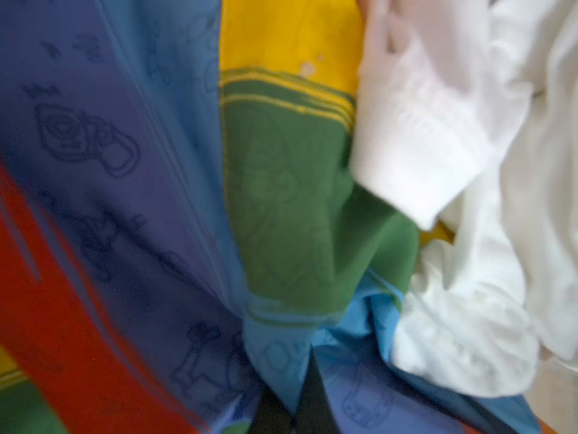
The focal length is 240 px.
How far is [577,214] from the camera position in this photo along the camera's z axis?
0.084m

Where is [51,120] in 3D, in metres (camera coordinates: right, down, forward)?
(-0.071, -0.027, 0.073)

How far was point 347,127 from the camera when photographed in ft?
0.205

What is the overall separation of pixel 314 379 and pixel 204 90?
81 mm

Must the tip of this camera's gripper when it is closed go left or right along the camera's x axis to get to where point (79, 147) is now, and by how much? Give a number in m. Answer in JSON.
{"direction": "left", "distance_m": 0.064}

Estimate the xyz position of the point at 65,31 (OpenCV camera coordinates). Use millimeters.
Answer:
(-65, -51, 71)

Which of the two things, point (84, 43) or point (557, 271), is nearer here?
point (84, 43)

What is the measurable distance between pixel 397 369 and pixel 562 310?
76 mm

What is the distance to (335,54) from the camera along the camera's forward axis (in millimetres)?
62

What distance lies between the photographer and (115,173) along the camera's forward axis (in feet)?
0.252

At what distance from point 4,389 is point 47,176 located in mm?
65

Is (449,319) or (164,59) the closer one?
(164,59)

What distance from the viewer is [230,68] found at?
6.1 centimetres

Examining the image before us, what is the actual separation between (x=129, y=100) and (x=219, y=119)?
35 mm

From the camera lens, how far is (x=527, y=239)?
0.096 metres

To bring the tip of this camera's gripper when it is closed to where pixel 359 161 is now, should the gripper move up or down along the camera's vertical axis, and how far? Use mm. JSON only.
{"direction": "up", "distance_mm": 64}

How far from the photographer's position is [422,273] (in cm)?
9.9

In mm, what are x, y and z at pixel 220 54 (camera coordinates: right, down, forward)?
(-17, -38, 61)

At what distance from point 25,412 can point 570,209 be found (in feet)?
0.641

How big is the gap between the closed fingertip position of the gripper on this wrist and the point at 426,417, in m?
0.061

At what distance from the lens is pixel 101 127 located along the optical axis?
0.246 ft

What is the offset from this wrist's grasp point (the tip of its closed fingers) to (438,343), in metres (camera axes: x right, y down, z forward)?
(0.065, 0.001, 0.011)

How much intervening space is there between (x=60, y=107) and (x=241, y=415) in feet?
0.315

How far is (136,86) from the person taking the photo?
0.245 feet
